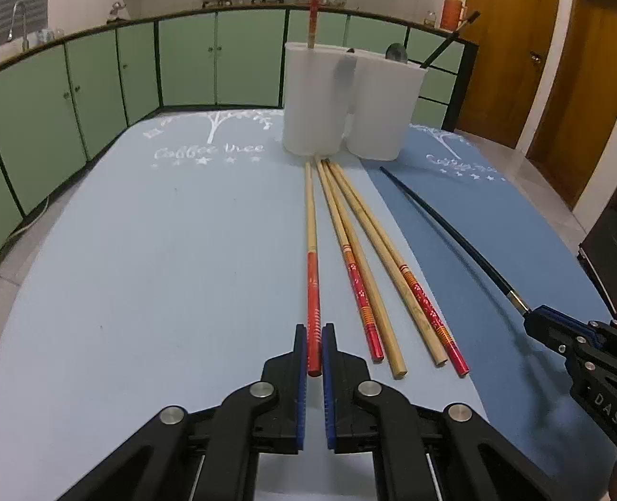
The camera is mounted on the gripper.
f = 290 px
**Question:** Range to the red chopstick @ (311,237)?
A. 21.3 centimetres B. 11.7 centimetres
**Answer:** A. 21.3 centimetres

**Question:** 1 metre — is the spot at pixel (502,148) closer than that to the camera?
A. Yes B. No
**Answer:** B. No

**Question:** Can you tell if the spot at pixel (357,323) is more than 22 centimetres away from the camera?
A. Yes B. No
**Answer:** B. No

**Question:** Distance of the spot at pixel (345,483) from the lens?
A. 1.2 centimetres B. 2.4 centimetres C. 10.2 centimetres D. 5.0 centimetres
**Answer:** C. 10.2 centimetres

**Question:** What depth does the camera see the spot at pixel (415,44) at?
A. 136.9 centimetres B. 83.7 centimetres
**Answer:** A. 136.9 centimetres

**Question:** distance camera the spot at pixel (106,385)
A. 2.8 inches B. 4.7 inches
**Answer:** B. 4.7 inches

